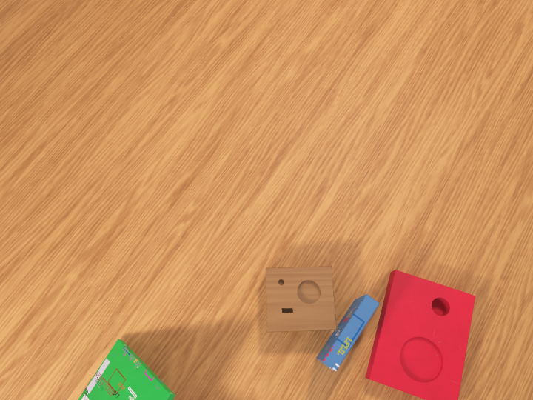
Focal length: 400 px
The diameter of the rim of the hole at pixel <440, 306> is 1.8 cm.
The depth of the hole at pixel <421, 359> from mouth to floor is 0.4 cm.
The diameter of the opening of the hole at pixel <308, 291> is 2.2 cm.
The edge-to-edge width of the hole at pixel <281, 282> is 0.6 cm.
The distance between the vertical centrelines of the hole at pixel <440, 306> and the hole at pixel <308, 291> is 12.8 cm.
